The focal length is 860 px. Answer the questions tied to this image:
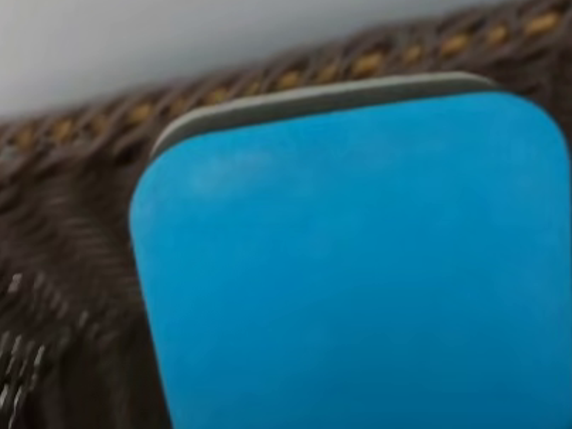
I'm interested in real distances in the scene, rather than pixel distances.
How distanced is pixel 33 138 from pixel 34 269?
0.063 metres

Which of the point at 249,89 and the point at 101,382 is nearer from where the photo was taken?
the point at 249,89

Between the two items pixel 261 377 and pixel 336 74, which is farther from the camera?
pixel 336 74

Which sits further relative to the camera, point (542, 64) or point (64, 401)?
point (64, 401)

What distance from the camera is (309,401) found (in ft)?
0.350

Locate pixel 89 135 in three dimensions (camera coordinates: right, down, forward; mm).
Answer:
(-51, -21, 232)

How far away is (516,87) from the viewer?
22.9 cm

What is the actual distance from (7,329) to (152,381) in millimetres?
50

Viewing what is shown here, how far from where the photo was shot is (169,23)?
278mm

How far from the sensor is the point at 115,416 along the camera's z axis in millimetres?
293

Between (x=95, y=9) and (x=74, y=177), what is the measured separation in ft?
0.195

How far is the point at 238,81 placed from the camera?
227mm

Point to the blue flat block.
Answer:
[358,313]

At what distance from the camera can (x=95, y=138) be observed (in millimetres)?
231

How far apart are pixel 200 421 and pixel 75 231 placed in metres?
0.169

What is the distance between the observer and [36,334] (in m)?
0.300

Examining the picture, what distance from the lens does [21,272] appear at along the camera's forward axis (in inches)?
11.04

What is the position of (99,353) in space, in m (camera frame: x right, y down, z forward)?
(-0.063, 0.048, 0.301)
